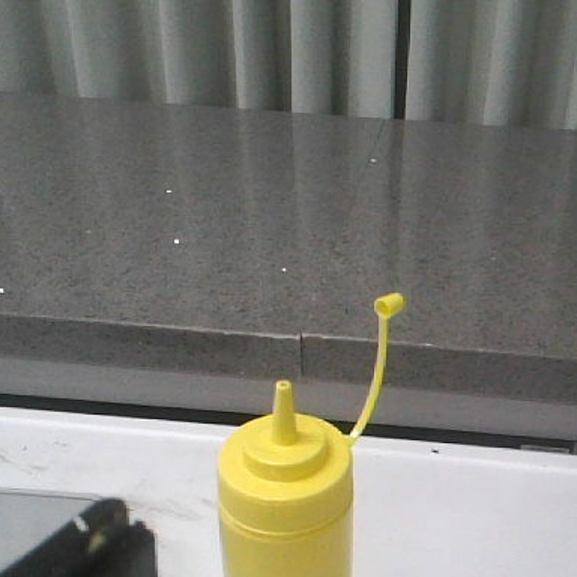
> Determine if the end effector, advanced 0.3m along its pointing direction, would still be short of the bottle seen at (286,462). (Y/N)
N
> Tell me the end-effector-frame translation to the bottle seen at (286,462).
left: 4.1cm, then down: 8.5cm, then forward: 17.6cm
